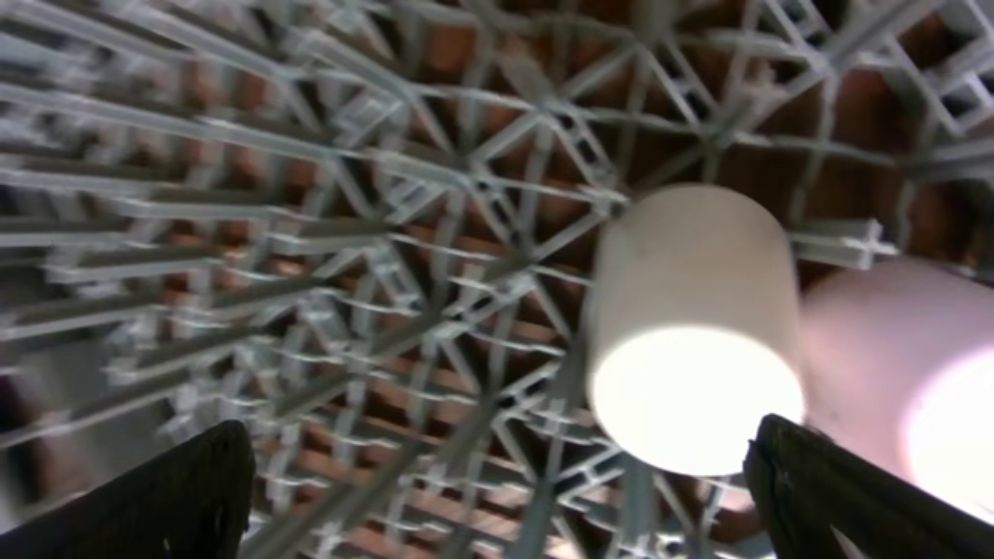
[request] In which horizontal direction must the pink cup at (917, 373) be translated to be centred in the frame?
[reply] left
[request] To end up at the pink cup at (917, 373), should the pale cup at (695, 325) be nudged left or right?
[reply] right
